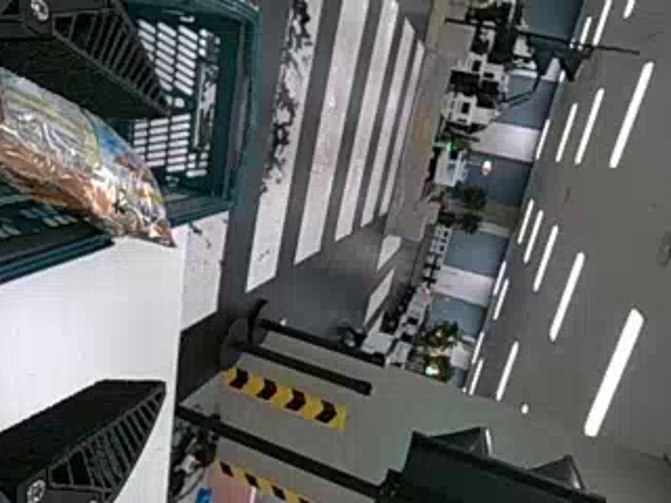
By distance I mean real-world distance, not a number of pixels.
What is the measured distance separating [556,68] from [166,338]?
50.133ft

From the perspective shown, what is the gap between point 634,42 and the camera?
6.320 meters

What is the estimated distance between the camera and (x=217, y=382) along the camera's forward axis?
2.751 metres

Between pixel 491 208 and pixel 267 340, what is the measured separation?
40.755 feet

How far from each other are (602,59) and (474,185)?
254.99 inches

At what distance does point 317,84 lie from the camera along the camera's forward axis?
2946mm

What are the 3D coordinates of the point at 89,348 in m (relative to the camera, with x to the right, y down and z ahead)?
(-0.311, 0.123, 0.573)

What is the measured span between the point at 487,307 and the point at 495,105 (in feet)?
24.058

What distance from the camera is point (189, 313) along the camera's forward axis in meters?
2.238

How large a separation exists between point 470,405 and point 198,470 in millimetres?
1755

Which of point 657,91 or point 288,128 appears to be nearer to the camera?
point 288,128

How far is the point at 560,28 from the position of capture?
1255.7cm

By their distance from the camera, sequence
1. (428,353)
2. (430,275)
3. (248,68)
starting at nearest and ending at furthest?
(248,68)
(428,353)
(430,275)

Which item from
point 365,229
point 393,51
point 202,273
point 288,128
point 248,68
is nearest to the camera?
point 248,68

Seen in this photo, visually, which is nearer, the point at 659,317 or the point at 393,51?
the point at 659,317

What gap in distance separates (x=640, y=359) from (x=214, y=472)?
3.281 m

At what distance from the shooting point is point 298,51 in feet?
8.409

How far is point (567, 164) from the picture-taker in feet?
28.757

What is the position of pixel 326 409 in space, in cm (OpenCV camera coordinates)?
(-5.4, 90.7, 260.4)

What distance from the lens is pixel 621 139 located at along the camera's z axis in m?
5.587

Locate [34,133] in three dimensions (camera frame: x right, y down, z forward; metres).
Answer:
(-0.164, -0.065, 0.245)

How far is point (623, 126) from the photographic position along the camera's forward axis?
5658 millimetres

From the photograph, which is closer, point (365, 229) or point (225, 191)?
point (225, 191)
